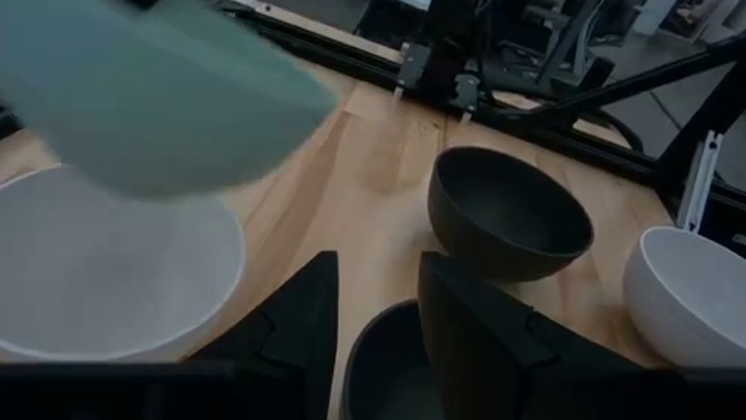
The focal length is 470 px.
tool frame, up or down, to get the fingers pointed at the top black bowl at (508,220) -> down
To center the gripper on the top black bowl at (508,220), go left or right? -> right
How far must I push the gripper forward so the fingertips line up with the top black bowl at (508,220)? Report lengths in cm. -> 34.6
